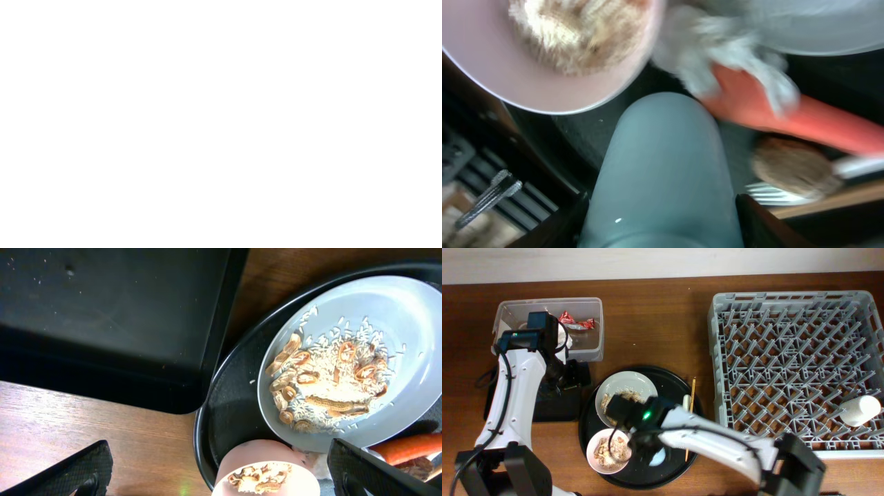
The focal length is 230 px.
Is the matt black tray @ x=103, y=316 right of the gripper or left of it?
left

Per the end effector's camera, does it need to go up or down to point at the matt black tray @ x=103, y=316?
up

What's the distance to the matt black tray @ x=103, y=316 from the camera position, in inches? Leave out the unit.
7.9

